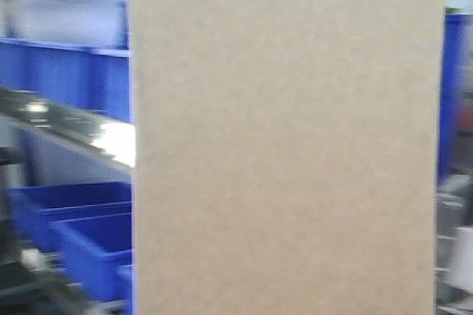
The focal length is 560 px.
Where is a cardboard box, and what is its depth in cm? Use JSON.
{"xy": [289, 243], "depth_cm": 8.7}
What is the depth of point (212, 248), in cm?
8.7
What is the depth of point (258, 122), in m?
0.086
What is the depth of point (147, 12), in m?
0.085
